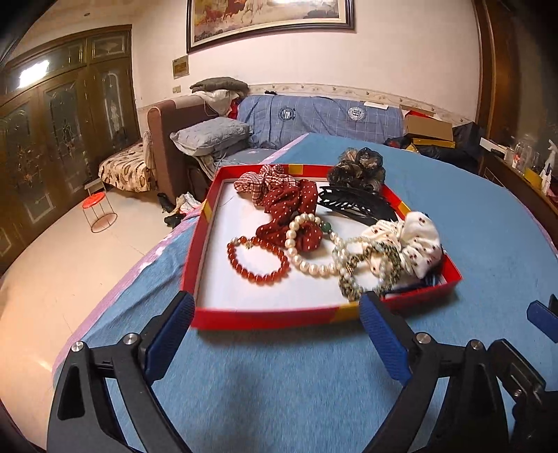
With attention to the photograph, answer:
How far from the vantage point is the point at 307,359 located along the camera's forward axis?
0.465 feet

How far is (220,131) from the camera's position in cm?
149.0

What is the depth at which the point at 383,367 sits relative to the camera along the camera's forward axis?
0.13 m

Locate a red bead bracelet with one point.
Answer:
[258, 260]

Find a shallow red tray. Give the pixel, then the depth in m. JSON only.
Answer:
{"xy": [279, 315], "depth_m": 0.142}

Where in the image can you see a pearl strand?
(307, 258)

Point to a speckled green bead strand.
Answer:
[348, 277]

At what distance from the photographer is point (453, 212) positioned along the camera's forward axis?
308mm

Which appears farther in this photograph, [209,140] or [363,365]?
[209,140]

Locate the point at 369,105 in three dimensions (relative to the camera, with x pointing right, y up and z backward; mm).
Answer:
(739, 1021, -1380)

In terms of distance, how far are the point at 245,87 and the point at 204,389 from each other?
2.32 metres

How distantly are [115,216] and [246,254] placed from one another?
226.3 cm

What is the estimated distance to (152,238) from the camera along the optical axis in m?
1.50

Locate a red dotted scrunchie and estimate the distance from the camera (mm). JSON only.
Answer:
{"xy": [293, 206], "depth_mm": 232}

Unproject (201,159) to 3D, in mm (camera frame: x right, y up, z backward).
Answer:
(-569, 554, -1473)

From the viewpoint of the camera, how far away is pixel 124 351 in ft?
0.18

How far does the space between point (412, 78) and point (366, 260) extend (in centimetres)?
192.8

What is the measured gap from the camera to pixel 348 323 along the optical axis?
16.3cm

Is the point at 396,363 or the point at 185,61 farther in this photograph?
the point at 185,61

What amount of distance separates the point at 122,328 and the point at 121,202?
2.50 m

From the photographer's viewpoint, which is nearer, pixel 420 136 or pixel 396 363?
pixel 396 363

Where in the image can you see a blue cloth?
(471,223)

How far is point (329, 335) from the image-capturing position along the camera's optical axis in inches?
6.16
